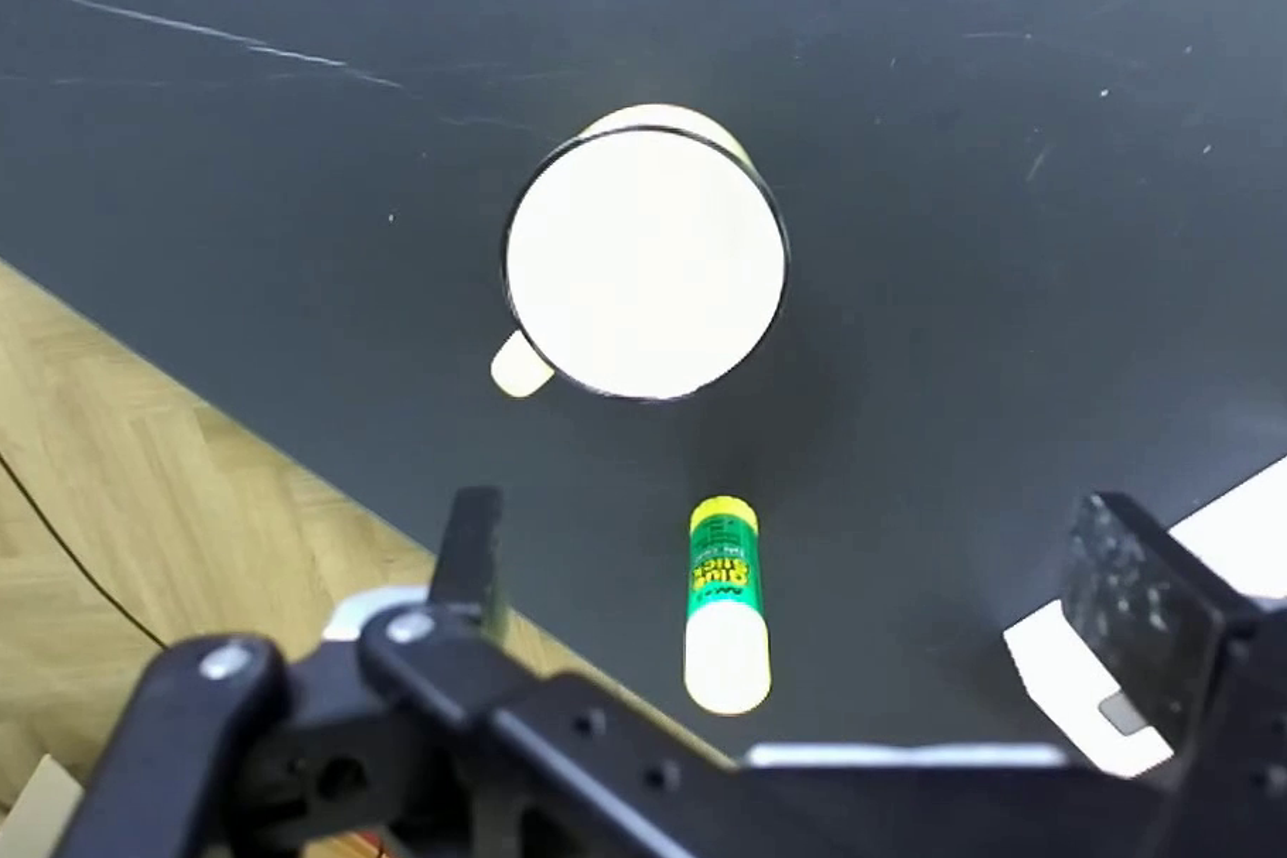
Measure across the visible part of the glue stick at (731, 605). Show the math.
Physical size ≈ 2.7 cm
Edge pixels: (689, 605), (760, 605)
Size in pixels = 760 − 689 = 71 px
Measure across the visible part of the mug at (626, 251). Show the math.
Physical size ≈ 9.2 cm
Edge pixels: (502, 248), (786, 255)
Size in pixels = √((786 − 502)² + (255 − 248)²) = 284 px
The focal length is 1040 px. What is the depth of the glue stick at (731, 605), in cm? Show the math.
Distance = focal length × physical size ÷ size in pixels = 1040 × 2.7 ÷ 71 = 39.5 cm
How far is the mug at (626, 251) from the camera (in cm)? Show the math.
Distance = focal length × physical size ÷ size in pixels = 1040 × 9.2 ÷ 284 = 33.7 cm
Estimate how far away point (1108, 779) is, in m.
0.095
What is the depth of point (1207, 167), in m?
0.392
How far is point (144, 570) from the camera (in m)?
1.416
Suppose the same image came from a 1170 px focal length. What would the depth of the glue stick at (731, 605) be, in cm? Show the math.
Distance = focal length × physical size ÷ size in pixels = 1170 × 2.7 ÷ 71 = 44.5 cm
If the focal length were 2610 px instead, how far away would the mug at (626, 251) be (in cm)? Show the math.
Distance = focal length × physical size ÷ size in pixels = 2610 × 9.2 ÷ 284 = 84.5 cm
